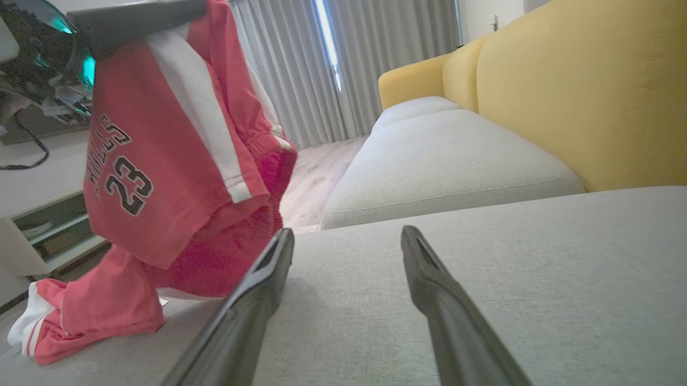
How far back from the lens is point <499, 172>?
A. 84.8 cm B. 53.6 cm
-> B
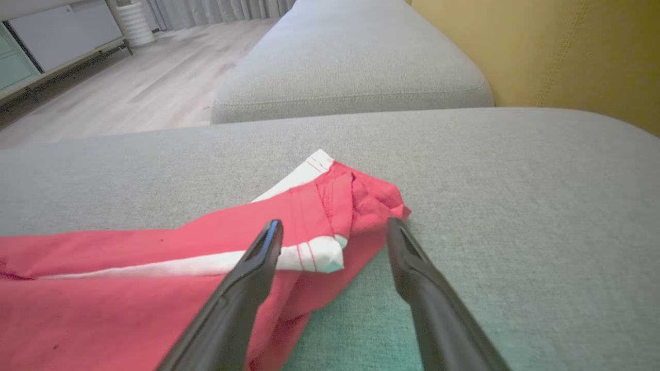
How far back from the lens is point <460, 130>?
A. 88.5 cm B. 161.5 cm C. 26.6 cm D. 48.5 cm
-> C
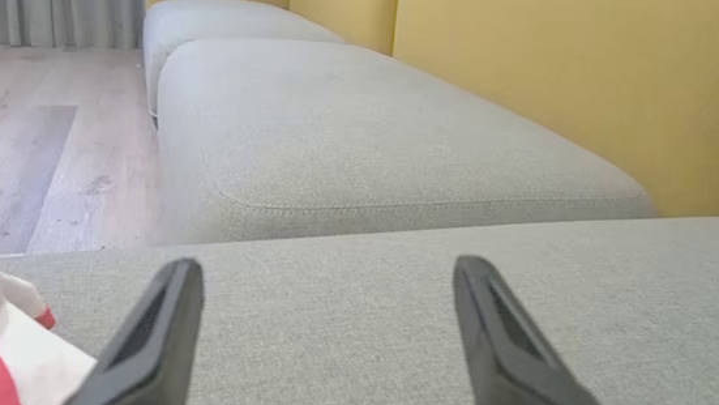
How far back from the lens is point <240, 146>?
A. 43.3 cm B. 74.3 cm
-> B
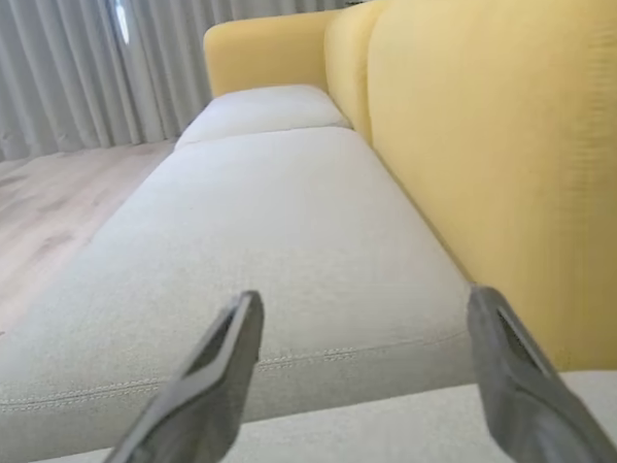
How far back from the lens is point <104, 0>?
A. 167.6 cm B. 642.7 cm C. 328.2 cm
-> C
